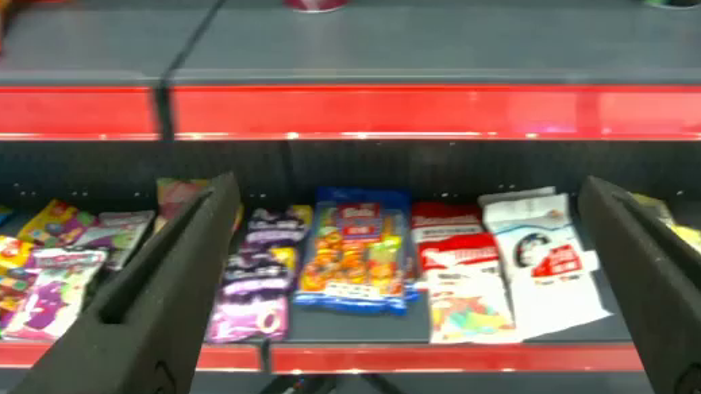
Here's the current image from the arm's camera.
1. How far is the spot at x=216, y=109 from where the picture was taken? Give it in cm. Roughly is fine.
34 centimeters
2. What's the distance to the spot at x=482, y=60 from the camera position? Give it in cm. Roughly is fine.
34 centimeters
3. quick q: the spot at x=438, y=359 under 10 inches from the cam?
No
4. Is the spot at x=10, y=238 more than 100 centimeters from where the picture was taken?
No
